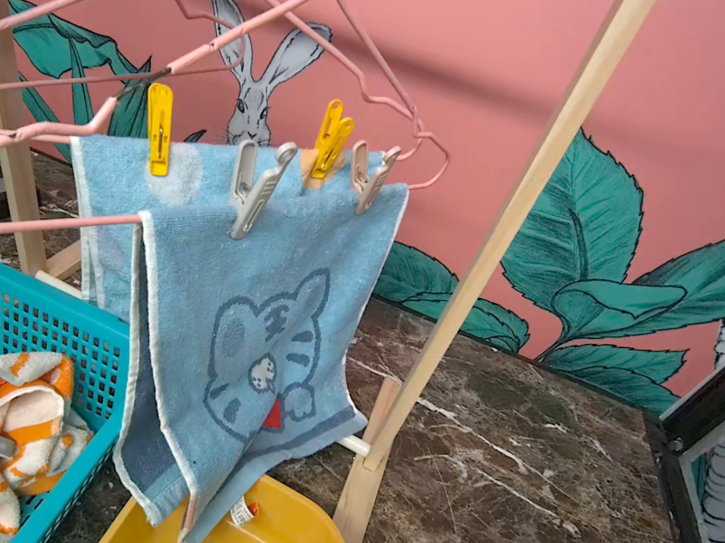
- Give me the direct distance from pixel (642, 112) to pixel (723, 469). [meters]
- 0.410 meters.
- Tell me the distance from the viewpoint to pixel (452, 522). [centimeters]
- 45.6 centimeters.
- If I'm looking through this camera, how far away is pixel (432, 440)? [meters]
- 0.524 meters.
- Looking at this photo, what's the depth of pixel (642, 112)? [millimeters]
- 576 millimeters.
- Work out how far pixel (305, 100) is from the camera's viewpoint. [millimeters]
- 632 millimeters.
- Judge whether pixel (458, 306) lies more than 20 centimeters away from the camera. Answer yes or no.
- Yes.
